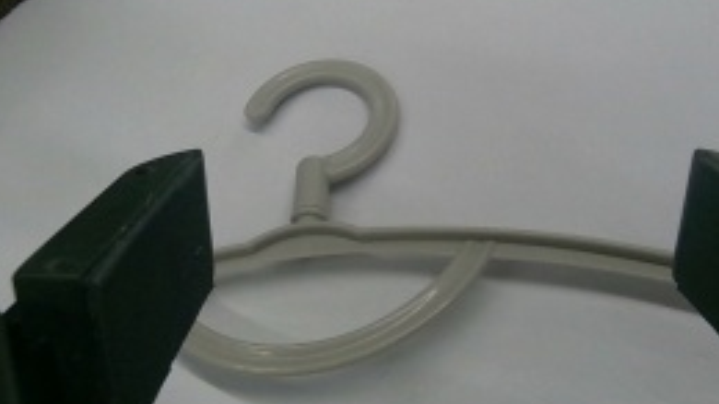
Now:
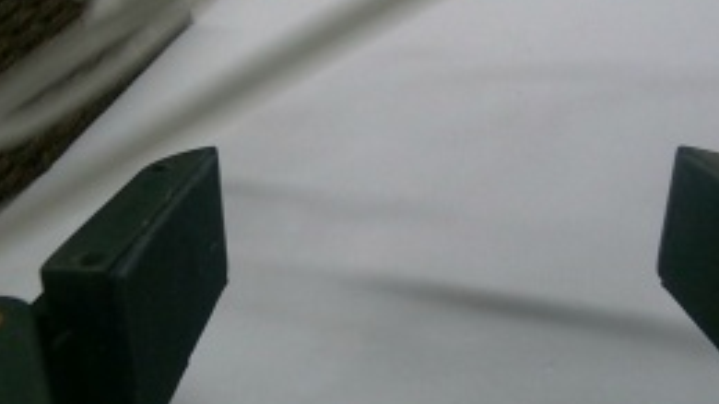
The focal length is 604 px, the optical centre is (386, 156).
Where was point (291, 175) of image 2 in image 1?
[352, 49]
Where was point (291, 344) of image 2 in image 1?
[358, 277]
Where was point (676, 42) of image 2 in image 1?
out of view
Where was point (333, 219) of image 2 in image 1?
[408, 118]
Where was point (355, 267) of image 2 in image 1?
[440, 186]
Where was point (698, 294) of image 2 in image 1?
on the gripper
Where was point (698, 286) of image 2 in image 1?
on the gripper
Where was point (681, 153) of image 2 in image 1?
on the gripper
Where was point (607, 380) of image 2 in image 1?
out of view
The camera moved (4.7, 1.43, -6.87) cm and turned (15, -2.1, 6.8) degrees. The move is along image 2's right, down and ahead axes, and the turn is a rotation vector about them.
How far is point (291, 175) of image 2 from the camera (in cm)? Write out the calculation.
Same point in image 1: (352, 49)
Lens distortion: small
With the camera's turn undone = (352, 49) rotated by (-15, 2.1, -6.8) degrees = (372, 211)
Shift in x = 372 - 291 = 81 px
Pixels from centre = 372 - 386 = -14 px
Depth = (focal length * move right - pixels from centre * move ahead) / shift = (604 * 4.7 - (-14) * (-6.87)) / 81 = (2838.8 - 96.18) / 81 = 2742.62 / 81 = 33.9 cm
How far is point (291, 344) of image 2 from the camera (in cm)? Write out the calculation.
Same point in image 1: (358, 277)
Lens distortion: small
With the camera's turn undone = (358, 277) rotated by (-15, 2.1, -6.8) degrees = (405, 456)
Shift in x = 405 - 291 = 114 px
Pixels from centre = 405 - 386 = 19 px
Depth = (focal length * move right - pixels from centre * move ahead) / shift = (604 * 4.7 - 19 * (-6.87)) / 114 = (2838.8 - (-130.53)) / 114 = 2969.33 / 114 = 26.0 cm
